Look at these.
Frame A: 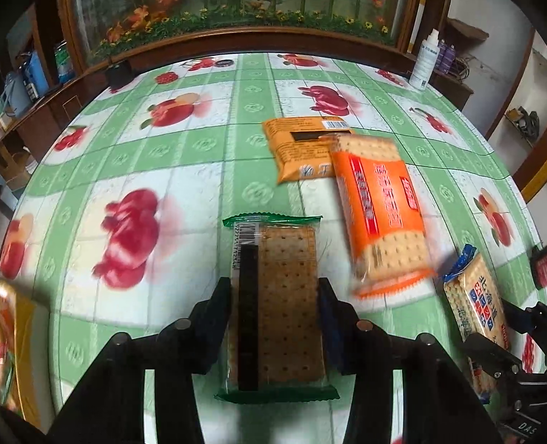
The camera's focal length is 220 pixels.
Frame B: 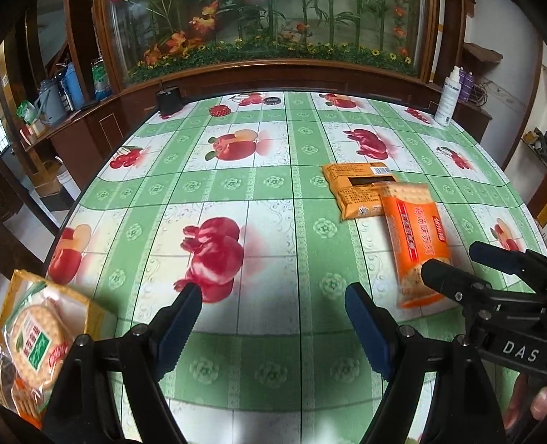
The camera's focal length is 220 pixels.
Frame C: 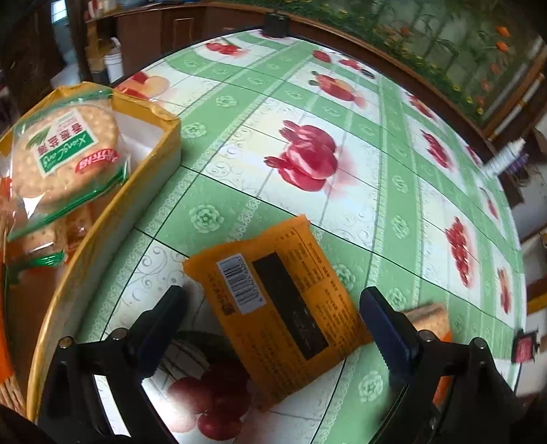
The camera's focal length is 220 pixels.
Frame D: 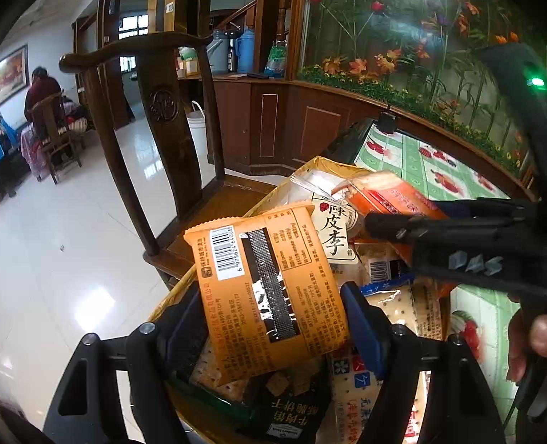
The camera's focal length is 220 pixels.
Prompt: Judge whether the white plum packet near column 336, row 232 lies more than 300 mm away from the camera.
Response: No.

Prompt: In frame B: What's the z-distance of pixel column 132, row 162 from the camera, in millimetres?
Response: About 299 mm.

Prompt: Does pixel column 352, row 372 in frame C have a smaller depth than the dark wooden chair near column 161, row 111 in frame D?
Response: Yes.

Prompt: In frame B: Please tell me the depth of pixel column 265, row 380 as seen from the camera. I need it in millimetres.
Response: About 122 mm.

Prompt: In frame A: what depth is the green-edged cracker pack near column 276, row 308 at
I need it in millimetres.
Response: About 100 mm.

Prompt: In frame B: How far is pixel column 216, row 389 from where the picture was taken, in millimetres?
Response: About 116 mm.

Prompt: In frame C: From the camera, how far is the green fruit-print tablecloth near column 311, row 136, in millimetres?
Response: About 200 mm.

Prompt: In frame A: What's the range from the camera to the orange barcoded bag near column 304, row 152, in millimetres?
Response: About 163 mm.

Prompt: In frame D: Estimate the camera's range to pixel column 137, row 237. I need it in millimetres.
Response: About 1122 mm.

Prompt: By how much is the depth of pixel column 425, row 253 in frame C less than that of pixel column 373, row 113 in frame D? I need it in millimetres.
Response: 908 mm.

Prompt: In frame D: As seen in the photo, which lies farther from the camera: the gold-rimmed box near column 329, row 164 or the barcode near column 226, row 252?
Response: The gold-rimmed box.

